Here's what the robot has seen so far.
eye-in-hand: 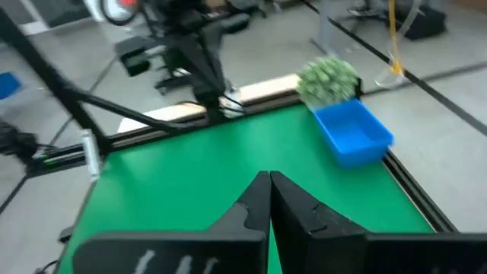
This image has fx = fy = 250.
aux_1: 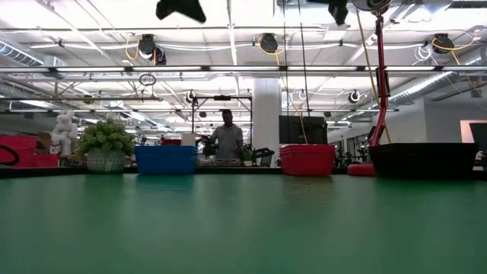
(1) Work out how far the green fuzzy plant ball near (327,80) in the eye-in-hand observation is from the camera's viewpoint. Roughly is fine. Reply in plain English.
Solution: Relative to the camera, the green fuzzy plant ball near (327,80) in the eye-in-hand observation sits at a depth of 2 feet.
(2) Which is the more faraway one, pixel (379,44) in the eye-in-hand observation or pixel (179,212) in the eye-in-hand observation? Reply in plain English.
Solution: Given pixel (379,44) in the eye-in-hand observation and pixel (179,212) in the eye-in-hand observation, the farther one from the lens is pixel (379,44) in the eye-in-hand observation.
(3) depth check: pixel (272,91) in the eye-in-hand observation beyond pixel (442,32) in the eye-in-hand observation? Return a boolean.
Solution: false
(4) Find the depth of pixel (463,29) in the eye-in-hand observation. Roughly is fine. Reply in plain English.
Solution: Pixel (463,29) in the eye-in-hand observation has a depth from the camera of 8 feet.
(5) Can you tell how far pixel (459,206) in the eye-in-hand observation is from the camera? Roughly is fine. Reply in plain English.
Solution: Along the camera's viewing axis, pixel (459,206) in the eye-in-hand observation is 4 feet out.
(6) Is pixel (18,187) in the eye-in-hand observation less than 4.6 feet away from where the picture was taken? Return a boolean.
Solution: false
